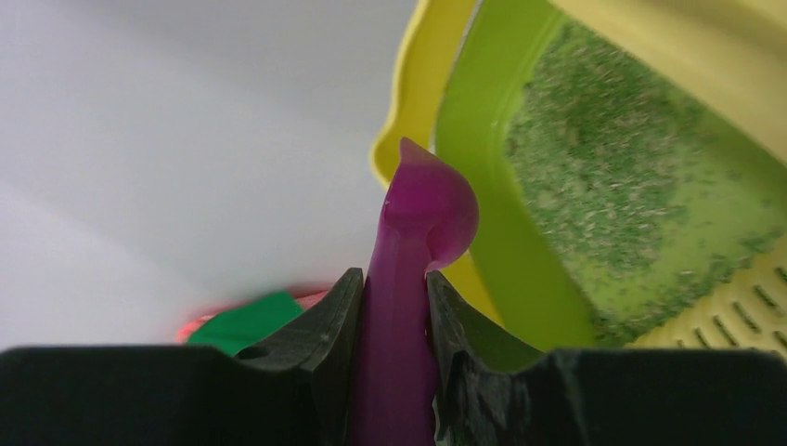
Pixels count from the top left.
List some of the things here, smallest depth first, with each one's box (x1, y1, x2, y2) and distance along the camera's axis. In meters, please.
- yellow green litter box: [371, 0, 787, 358]; 0.387 m
- green cloth: [187, 292, 303, 356]; 0.795 m

